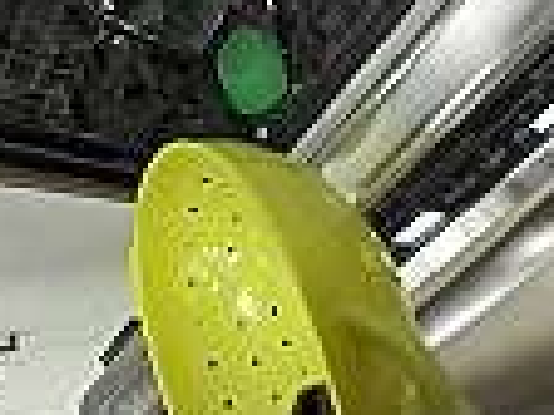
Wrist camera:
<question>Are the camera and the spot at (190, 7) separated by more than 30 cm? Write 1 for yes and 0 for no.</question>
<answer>1</answer>
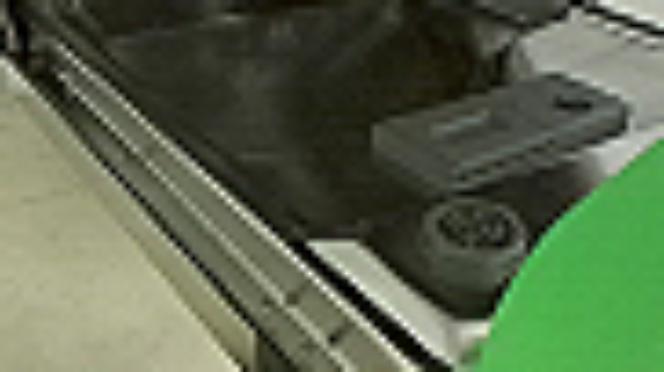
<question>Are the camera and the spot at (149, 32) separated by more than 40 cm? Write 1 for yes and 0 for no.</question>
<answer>1</answer>
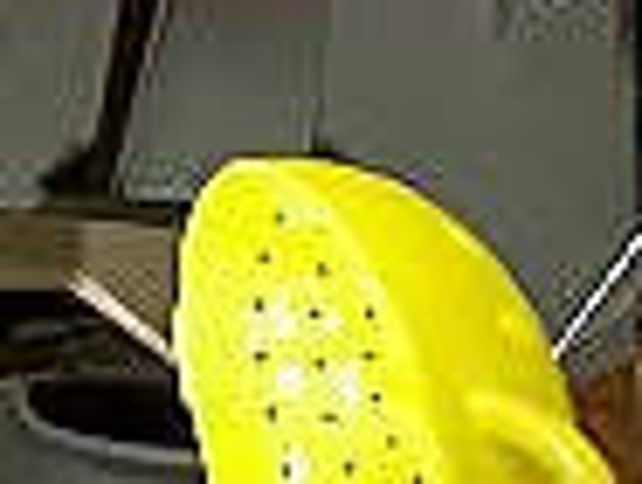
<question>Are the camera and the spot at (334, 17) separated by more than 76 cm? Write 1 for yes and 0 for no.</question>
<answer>0</answer>
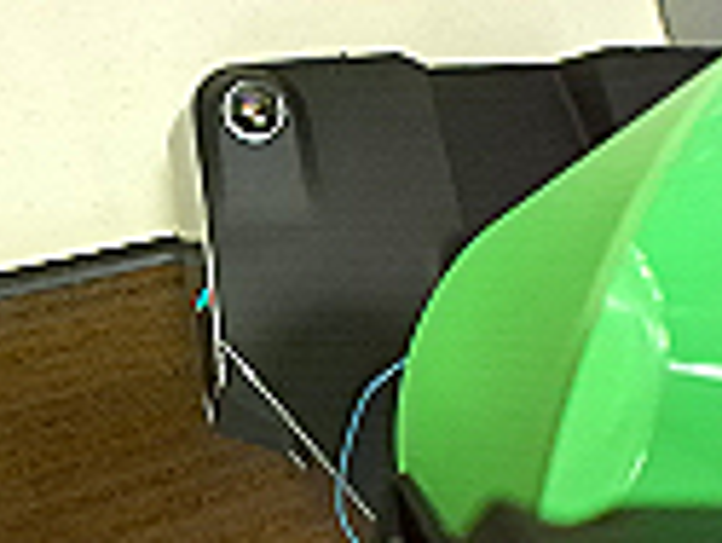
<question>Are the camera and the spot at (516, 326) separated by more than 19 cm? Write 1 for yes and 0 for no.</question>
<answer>0</answer>
